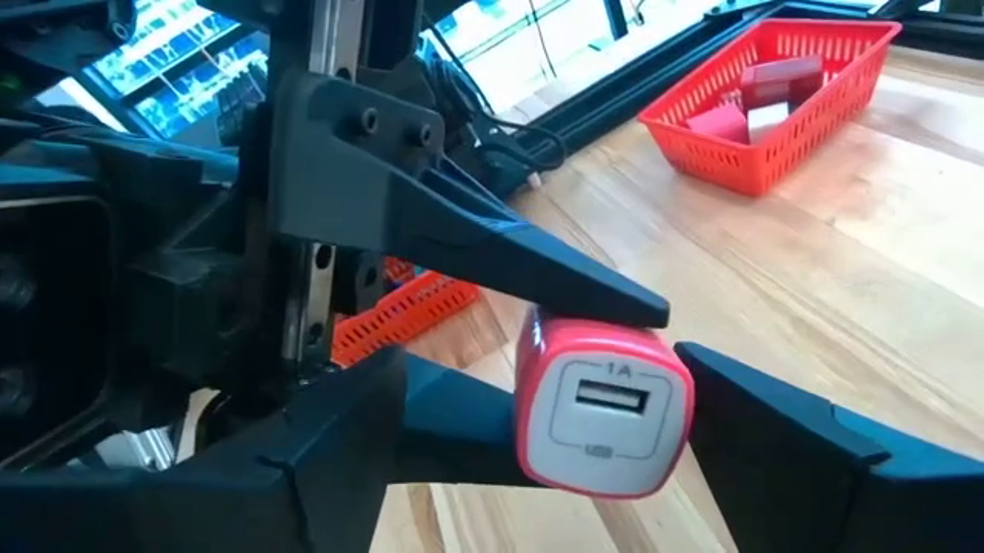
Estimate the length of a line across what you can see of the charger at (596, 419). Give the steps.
Real span ≈ 3.0 cm
Edge pixels: (582, 492), (615, 326)
Apparent span = √((615 − 582)² + (492 − 326)²) = 169 px
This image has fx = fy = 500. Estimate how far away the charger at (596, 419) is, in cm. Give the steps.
Depth = focal length × real span / apparent span = 500 × 3.0 / 169 = 8.9 cm
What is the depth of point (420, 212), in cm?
9.9
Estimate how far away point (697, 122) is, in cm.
40.0
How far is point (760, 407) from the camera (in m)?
0.077
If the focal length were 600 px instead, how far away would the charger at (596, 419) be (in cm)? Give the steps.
Depth = focal length × real span / apparent span = 600 × 3.0 / 169 = 10.7 cm
